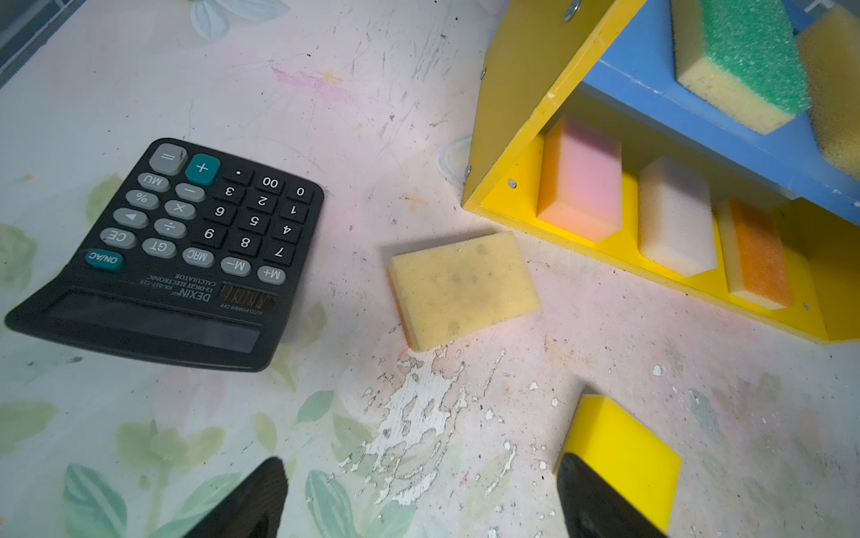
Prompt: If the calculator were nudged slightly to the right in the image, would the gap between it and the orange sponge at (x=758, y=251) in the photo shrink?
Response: yes

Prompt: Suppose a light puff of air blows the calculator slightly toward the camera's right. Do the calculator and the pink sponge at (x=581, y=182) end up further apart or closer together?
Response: closer together

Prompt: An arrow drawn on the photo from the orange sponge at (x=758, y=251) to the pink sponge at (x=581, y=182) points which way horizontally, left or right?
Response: left

